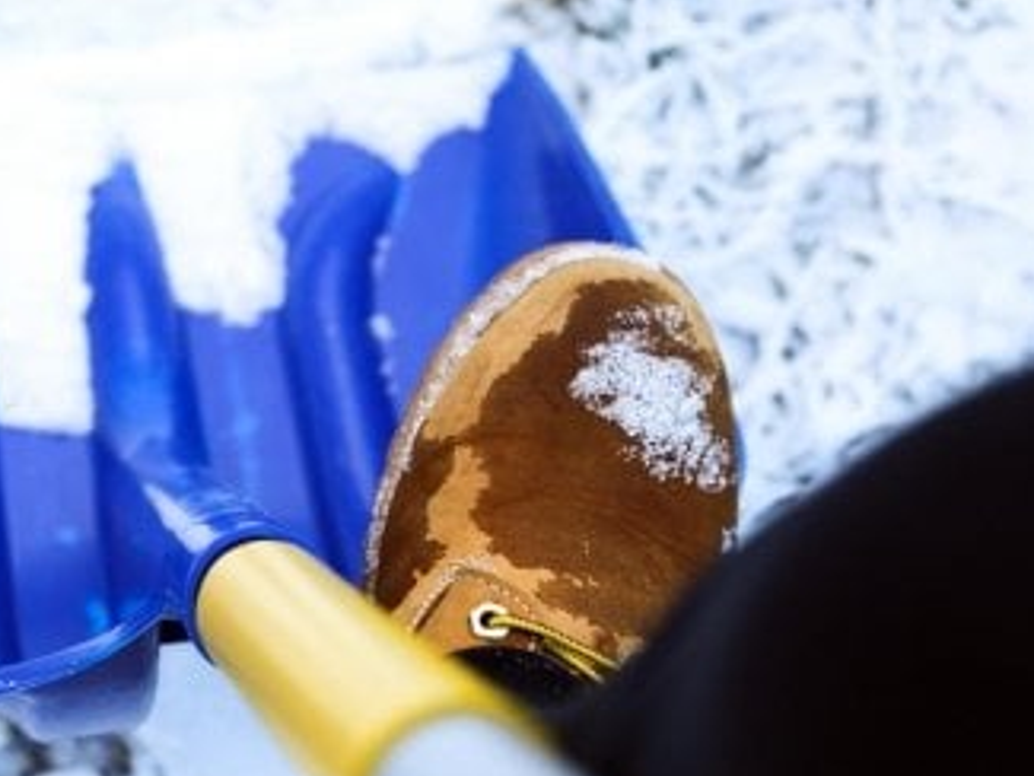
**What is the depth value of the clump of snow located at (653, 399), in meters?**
0.923 meters

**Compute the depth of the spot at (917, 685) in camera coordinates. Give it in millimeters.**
574 millimeters

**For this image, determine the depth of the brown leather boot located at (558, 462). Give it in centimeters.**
91.9 centimeters

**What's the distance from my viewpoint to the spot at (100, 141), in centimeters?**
98.9 centimeters

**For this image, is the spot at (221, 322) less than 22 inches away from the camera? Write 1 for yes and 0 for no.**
0

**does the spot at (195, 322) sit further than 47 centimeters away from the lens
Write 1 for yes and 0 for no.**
1

